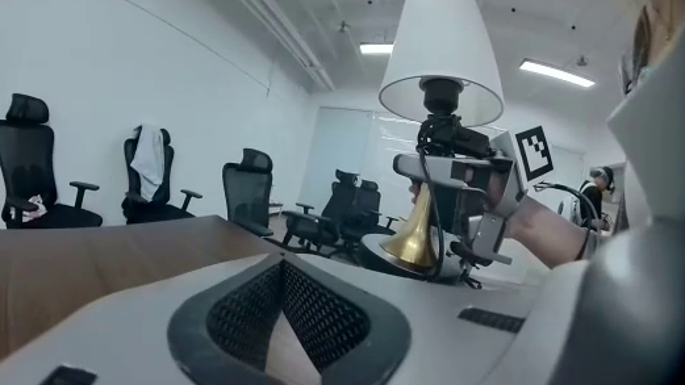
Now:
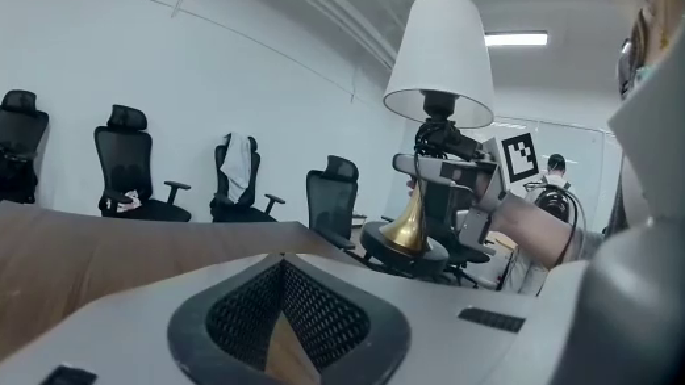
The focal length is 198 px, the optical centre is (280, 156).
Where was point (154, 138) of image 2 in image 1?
[56, 132]
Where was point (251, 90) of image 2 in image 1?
[165, 79]
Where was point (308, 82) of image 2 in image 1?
[225, 74]
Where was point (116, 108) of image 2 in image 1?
[16, 97]
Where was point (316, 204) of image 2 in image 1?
[233, 196]
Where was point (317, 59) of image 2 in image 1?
[236, 52]
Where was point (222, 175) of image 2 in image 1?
[133, 172]
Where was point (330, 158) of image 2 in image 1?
[245, 150]
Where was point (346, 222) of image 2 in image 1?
[264, 211]
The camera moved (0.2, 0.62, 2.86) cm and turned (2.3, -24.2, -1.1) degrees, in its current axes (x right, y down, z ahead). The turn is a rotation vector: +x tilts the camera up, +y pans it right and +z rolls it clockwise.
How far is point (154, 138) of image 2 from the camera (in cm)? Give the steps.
Match in image 1: (56, 132)
Lens distortion: too large to triangulate
Depth by eye ≈ 154.8 cm
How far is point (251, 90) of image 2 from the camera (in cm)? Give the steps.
Match in image 1: (165, 79)
Lens distortion: too large to triangulate
Depth by eye ≈ 195.8 cm
